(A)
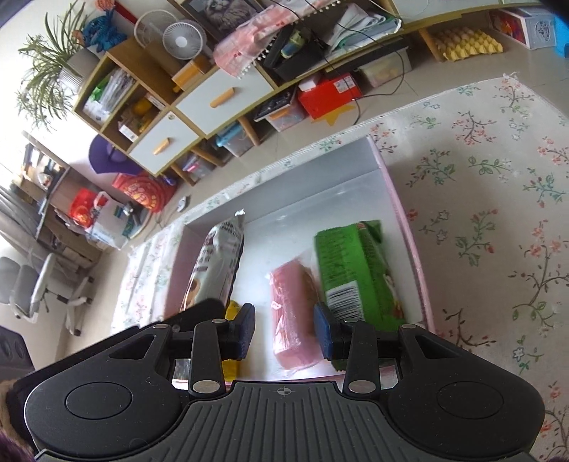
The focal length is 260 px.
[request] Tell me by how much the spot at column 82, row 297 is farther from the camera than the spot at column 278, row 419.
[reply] 154.5cm
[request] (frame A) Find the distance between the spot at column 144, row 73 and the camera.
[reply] 76.8cm
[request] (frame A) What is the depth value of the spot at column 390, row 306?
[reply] 14.1cm
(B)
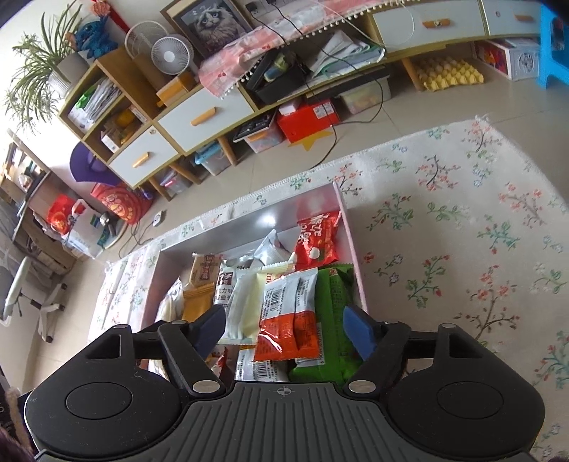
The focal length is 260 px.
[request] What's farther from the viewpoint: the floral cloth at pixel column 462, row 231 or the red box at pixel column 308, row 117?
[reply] the red box
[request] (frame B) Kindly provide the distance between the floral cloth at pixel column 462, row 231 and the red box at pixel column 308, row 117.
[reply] 85.9cm
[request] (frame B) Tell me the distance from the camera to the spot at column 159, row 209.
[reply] 128.0cm
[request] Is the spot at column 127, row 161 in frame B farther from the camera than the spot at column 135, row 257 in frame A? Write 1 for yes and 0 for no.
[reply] 1
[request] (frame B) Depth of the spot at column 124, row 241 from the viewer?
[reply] 135.1cm
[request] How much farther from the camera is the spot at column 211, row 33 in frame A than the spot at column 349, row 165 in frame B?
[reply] 47.0cm
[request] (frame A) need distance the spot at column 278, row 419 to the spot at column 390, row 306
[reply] 11.3cm
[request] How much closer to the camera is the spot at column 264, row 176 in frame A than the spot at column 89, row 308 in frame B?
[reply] 89.2cm
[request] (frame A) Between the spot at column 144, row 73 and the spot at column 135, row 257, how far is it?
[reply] 78.9cm
